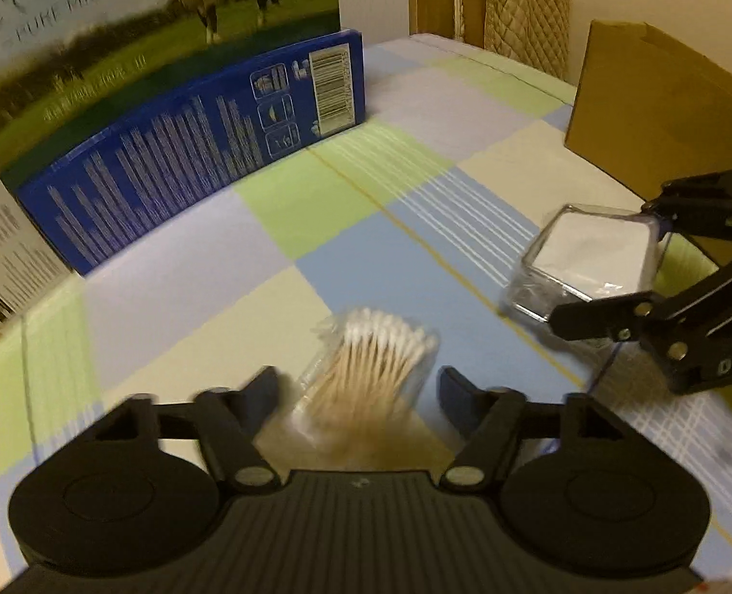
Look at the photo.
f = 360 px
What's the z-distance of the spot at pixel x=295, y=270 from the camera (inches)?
It's roughly 7.7in from the lens.

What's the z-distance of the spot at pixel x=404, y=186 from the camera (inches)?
It's roughly 9.1in from the lens.

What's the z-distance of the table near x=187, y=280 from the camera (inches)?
It's roughly 7.9in from the lens.

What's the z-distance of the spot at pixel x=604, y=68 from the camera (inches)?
It's roughly 7.4in from the lens.

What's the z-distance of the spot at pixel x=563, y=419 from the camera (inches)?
It's roughly 3.1in from the lens.

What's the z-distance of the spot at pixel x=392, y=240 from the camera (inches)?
It's roughly 8.0in from the lens.

